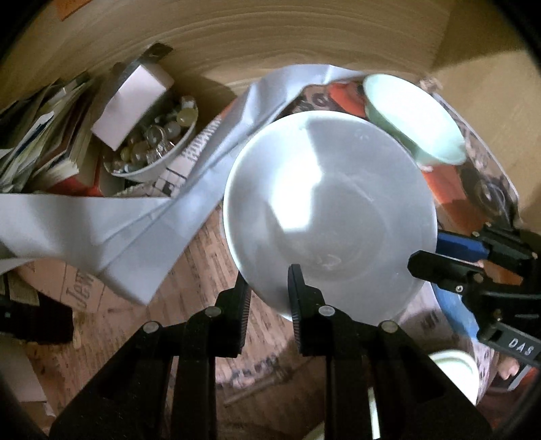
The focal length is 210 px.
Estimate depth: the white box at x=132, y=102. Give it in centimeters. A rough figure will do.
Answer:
12 cm
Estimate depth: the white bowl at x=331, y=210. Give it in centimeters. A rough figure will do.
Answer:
16 cm
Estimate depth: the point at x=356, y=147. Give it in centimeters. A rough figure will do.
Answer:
14 cm
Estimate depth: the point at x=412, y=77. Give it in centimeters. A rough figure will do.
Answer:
24 cm
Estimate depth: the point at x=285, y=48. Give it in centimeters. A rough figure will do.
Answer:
18 cm
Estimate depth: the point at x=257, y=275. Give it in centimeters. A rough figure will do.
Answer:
11 cm
